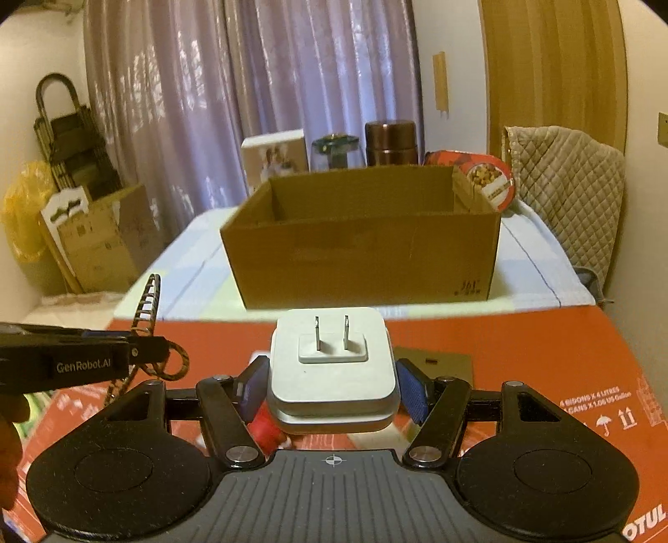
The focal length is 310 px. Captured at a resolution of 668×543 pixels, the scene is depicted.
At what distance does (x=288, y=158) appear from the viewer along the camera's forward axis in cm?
58.5

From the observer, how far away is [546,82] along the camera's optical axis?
0.499m

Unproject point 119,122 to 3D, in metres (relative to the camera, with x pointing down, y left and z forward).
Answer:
(-0.990, 1.276, 1.324)

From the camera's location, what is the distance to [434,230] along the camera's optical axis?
32.6cm

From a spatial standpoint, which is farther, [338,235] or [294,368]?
[338,235]

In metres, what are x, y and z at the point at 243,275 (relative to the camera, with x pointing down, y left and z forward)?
(-0.017, 0.116, 0.388)

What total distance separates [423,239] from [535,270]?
0.777 feet

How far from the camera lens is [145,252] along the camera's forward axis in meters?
1.128

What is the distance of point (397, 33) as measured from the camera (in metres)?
1.049

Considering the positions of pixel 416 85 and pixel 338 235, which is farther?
pixel 416 85

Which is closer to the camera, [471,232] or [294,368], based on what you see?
[294,368]

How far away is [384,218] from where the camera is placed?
32.3 cm

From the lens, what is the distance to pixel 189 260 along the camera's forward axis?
1.877ft

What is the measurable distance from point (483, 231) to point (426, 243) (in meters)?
0.069

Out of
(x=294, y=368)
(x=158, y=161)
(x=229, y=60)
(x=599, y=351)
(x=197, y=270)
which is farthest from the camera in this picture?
(x=158, y=161)

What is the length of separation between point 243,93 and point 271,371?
1498mm

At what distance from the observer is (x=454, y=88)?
30.15 inches

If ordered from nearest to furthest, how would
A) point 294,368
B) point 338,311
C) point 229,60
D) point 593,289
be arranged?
point 294,368 < point 338,311 < point 593,289 < point 229,60

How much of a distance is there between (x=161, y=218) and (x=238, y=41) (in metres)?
1.128

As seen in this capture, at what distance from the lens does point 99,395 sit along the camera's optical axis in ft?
1.000

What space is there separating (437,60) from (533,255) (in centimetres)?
79.6

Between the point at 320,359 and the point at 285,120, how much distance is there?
1501mm

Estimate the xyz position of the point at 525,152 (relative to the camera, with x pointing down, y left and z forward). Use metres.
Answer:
(-0.314, -0.439, 0.567)
